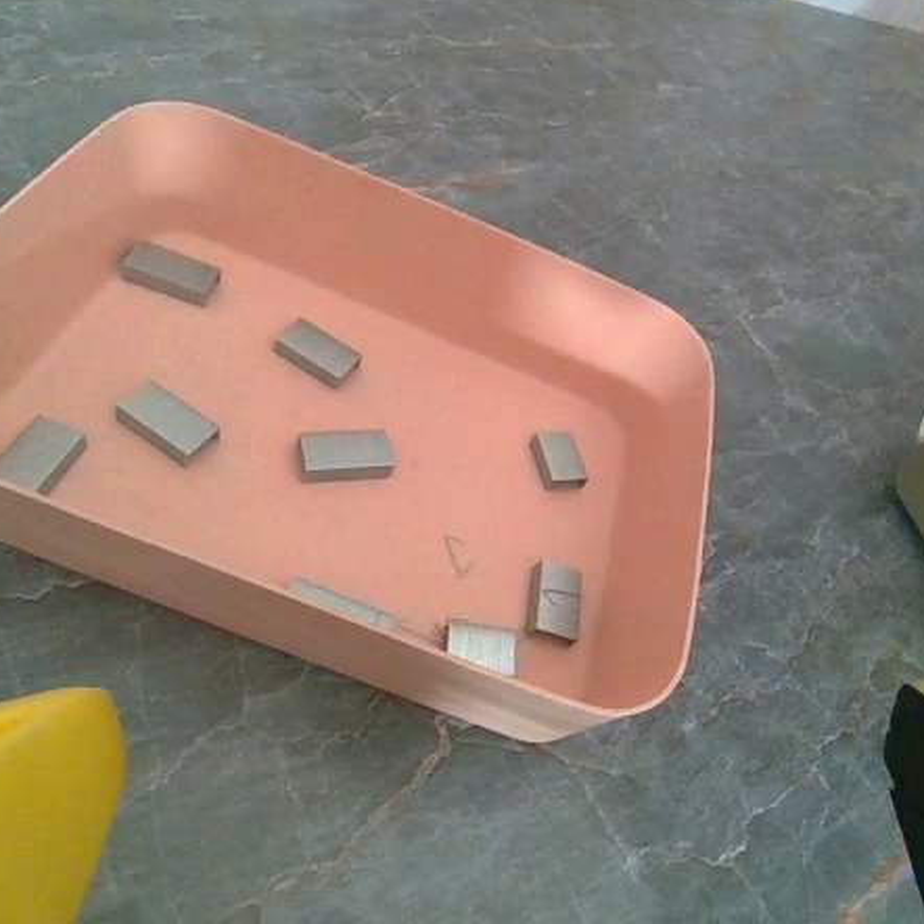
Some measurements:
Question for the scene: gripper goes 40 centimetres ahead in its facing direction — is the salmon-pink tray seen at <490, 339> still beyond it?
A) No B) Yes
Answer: A)
